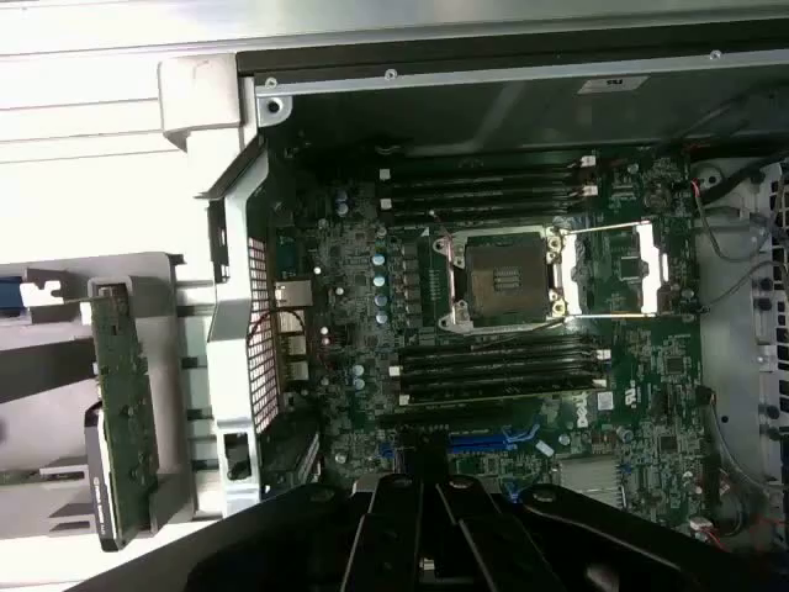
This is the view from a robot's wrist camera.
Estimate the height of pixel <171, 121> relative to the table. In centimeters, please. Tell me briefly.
Relative to the table, the height of pixel <171, 121> is 16.3 cm.
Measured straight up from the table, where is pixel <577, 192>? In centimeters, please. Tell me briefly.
Relative to the table, the height of pixel <577, 192> is 2.0 cm.
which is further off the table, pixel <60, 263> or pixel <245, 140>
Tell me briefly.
The one that's higher is pixel <245, 140>.
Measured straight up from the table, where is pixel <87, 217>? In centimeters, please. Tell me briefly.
Measured up from the table, pixel <87, 217> is at 0.0 cm.
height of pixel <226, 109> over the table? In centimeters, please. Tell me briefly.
Relative to the table, the height of pixel <226, 109> is 16.6 cm.
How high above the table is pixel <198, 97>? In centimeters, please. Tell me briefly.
Pixel <198, 97> is 16.6 cm above the table.
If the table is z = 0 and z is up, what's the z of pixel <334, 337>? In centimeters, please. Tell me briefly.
Measured up from the table, pixel <334, 337> is at 1.8 cm.
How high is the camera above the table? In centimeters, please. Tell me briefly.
The camera is 36.8 cm above the table.
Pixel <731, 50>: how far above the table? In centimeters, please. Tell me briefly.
Relative to the table, the height of pixel <731, 50> is 16.0 cm.
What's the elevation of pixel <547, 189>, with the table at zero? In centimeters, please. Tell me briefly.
Measured up from the table, pixel <547, 189> is at 1.6 cm.
